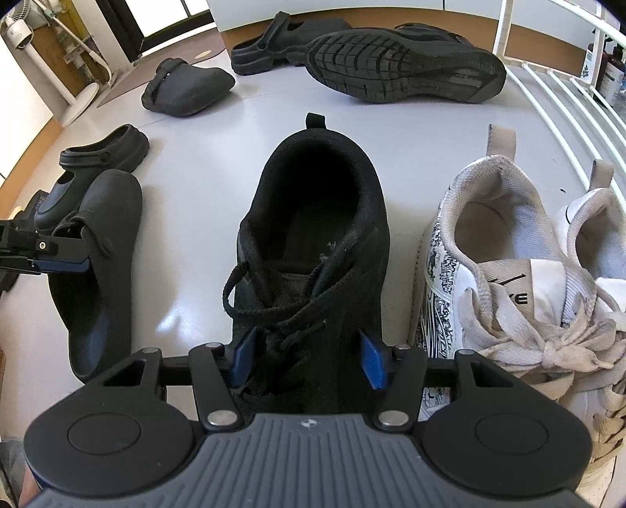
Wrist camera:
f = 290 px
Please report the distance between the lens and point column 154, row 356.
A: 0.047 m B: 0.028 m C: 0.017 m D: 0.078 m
D: 0.078 m
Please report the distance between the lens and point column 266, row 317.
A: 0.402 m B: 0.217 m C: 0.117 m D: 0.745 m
C: 0.117 m
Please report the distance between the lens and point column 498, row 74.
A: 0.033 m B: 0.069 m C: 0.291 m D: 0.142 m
C: 0.291 m
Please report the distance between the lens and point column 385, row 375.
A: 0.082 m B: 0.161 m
A: 0.082 m
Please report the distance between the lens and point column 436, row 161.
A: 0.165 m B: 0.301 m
B: 0.301 m
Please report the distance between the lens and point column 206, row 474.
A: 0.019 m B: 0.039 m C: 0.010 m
B: 0.039 m
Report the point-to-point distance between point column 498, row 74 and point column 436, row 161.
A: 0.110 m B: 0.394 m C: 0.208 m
C: 0.208 m
